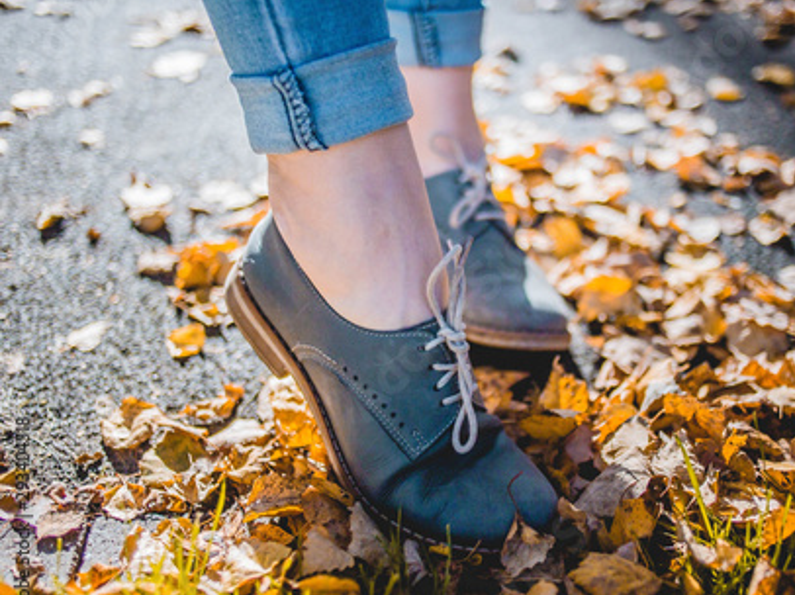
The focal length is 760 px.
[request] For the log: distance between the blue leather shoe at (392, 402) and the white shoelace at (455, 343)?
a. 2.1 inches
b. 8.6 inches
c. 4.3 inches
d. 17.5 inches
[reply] a
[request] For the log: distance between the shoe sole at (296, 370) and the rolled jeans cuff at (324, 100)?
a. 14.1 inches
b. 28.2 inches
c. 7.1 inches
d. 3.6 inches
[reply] c
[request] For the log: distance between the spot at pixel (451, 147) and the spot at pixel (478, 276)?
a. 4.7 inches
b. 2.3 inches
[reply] a
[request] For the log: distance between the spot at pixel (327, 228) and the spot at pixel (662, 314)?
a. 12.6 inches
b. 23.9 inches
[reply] a
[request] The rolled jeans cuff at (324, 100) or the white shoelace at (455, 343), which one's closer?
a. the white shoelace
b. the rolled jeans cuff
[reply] b
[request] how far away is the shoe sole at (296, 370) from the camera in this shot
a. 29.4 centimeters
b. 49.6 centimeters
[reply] b
